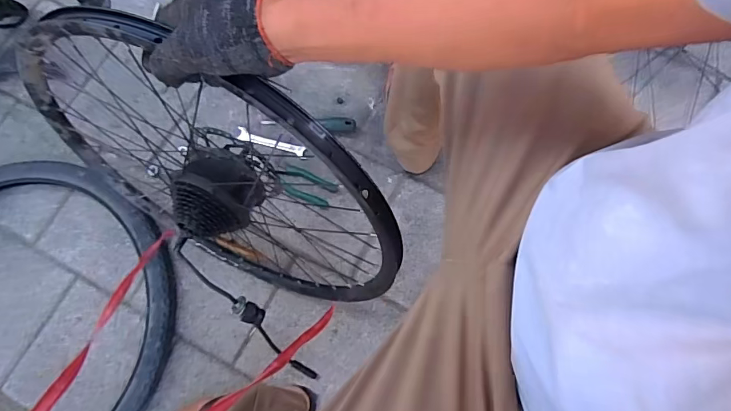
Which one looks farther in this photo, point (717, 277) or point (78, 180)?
point (78, 180)

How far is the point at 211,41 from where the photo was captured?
0.348 m

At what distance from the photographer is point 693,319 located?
0.211 meters

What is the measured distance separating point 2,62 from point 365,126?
2.714 ft

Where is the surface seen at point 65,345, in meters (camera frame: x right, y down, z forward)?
(-0.582, 0.271, 0.846)

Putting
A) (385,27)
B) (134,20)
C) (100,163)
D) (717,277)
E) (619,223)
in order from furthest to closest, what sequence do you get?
(100,163) > (134,20) > (385,27) > (619,223) > (717,277)

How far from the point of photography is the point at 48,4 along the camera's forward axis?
1048 mm

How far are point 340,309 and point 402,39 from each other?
60.5 centimetres

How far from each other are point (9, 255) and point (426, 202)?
86.2 centimetres

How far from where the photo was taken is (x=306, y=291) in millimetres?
812

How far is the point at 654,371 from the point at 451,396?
20.1 cm

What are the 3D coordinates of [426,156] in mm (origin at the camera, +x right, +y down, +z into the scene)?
(116, -94, 846)

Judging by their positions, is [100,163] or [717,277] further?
[100,163]

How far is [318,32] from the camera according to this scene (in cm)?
35.1

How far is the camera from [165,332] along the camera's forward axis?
31.61 inches

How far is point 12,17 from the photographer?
39.13 inches

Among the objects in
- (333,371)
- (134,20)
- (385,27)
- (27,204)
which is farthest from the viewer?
(27,204)

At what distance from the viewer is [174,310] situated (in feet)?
2.794

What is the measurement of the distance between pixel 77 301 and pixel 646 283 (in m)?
0.966

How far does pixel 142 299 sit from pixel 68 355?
0.167 metres

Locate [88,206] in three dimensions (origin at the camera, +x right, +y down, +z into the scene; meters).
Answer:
(-0.578, 0.002, 0.906)

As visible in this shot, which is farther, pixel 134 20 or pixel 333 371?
pixel 333 371

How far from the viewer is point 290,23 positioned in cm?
34.6
